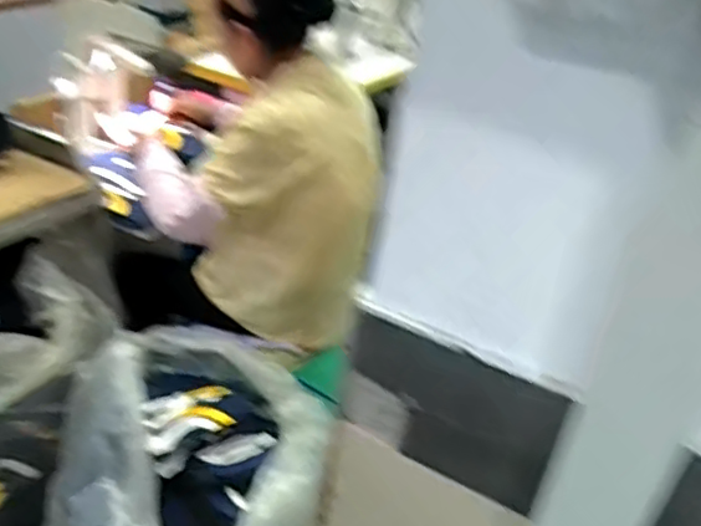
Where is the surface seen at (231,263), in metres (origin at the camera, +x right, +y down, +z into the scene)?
(-0.227, 0.002, 1.433)

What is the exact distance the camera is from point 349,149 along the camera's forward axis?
136.2 cm

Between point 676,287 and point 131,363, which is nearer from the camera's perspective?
point 676,287

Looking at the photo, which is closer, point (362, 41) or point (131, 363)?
point (131, 363)

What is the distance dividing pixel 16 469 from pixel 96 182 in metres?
0.560

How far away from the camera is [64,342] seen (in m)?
1.362

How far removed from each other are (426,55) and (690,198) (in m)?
0.285

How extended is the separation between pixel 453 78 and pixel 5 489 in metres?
1.098

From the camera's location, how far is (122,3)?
1595mm

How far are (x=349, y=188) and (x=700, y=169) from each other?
0.744 meters

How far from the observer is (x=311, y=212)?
1.355 meters

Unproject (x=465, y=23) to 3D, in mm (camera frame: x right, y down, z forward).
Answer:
(105, -218, 721)

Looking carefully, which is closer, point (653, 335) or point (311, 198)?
point (653, 335)

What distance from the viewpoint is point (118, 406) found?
1229 mm

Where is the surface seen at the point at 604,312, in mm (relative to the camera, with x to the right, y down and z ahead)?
(253, 51, 759)

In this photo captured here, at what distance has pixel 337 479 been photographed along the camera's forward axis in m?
1.085

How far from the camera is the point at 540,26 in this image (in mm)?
681

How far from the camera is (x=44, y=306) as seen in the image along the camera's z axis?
143.7 cm

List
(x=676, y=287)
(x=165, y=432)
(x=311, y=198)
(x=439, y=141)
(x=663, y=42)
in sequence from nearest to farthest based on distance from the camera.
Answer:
(x=663, y=42) → (x=676, y=287) → (x=439, y=141) → (x=165, y=432) → (x=311, y=198)

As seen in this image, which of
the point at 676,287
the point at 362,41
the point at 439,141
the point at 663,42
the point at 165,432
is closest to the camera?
the point at 663,42

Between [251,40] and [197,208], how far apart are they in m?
0.356

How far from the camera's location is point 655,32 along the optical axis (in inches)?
25.27

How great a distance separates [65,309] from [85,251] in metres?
0.155
